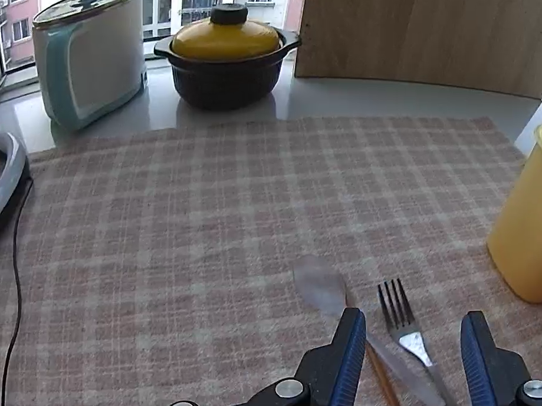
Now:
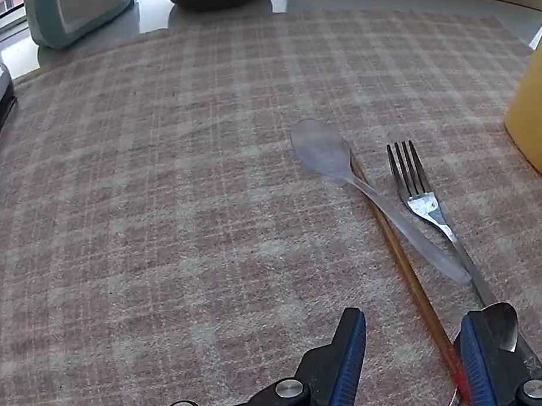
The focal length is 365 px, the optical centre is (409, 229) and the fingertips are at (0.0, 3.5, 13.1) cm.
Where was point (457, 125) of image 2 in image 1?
[443, 252]
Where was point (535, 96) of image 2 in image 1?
[514, 229]
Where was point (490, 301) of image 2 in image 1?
out of view
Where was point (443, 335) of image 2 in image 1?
out of view
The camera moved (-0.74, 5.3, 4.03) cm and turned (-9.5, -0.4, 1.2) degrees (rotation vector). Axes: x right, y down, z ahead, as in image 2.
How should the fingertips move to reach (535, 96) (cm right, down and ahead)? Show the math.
In image 1: (514, 229)
Lens distortion: too large to triangulate
Depth by eye ≈ 26.8 cm
Right of the camera ≈ 10.1 cm
Down from the camera ≈ -10.7 cm
From the fingertips = (right, down, depth) - fingertips = (10.1, -10.7, 26.8) - (0.0, 3.5, 13.1) = (10.1, -14.2, 13.7) cm
Would closing now pinch that exact spot? no
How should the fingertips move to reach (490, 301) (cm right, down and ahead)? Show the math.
In image 1: out of view, so can't triangulate
Depth by eye ≈ 21.0 cm
Right of the camera ≈ 4.8 cm
Down from the camera ≈ 4.3 cm
From the fingertips = (right, down, depth) - fingertips = (4.8, 4.3, 21.0) - (0.0, 3.5, 13.1) = (4.8, 0.8, 7.9) cm
Would closing now pinch that exact spot? no
